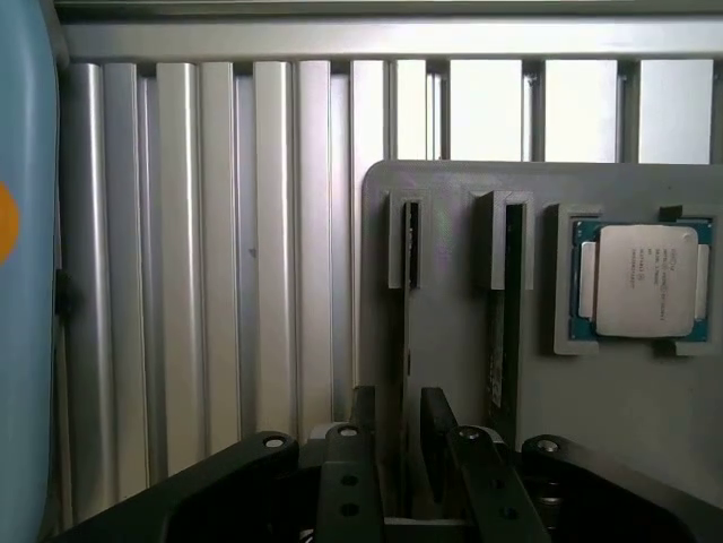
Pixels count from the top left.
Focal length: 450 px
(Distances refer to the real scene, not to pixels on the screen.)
How far is the point at [501, 320] from the point at [194, 494]?
4.8 in
So how far away from us is the point at [194, 494] in this picture?
3.2 in
How far away does the point at [220, 139] sit from the point where this was shot?
7.2 in
What's the z-distance of the point at [270, 44] from the camera?
7.1 in
Give me the range from the camera to the point at [499, 148].
7.2 in
Give the depth of the point at [501, 320] relative to the camera.
6.6 in
Which one is closer up, the point at [133, 129] or the point at [406, 252]?
The point at [406, 252]
how far is the point at [220, 139] from the point at [499, 148] in real life
4.5 in
